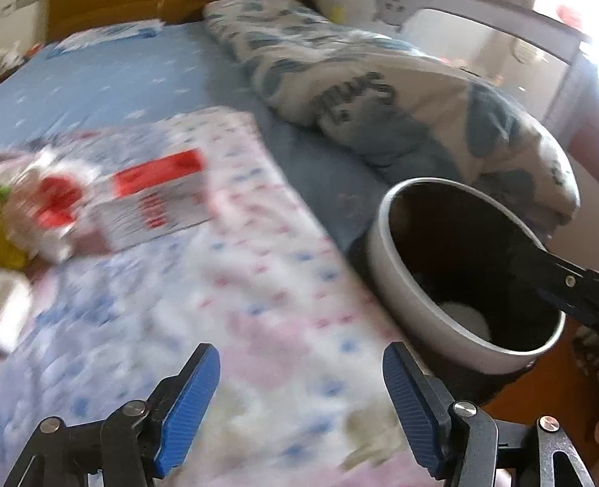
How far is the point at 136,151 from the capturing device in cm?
29.3

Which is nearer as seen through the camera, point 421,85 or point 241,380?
point 241,380

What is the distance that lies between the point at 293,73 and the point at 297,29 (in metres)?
0.766

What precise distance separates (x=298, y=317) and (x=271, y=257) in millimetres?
50

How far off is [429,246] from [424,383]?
0.281 metres

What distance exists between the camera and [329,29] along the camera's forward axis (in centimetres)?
101.8

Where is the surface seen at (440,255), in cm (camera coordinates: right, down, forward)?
(16.6, 1.2, 34.3)

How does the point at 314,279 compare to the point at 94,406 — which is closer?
the point at 94,406

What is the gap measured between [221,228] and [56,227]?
0.121 m

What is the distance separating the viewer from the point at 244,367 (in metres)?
0.156

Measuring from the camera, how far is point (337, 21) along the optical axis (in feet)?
4.821

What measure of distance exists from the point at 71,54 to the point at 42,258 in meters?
1.612

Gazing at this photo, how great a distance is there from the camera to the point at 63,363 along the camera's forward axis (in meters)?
0.134

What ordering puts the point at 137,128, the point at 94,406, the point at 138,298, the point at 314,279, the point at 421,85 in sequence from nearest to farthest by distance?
the point at 94,406 → the point at 138,298 → the point at 314,279 → the point at 137,128 → the point at 421,85

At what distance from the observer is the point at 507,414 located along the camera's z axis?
72.0cm

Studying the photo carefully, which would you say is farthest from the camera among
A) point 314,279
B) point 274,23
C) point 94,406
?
point 274,23

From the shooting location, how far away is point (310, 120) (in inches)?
19.41

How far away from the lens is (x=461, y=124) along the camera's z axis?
385 millimetres

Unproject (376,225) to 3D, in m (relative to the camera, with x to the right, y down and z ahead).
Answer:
(0.060, -0.014, 0.241)

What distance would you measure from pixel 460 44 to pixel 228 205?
3.433 feet

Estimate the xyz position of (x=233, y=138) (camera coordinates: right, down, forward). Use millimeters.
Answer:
(-74, -119, 334)

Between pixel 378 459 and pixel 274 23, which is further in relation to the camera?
pixel 274 23

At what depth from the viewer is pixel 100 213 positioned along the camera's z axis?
0.173m
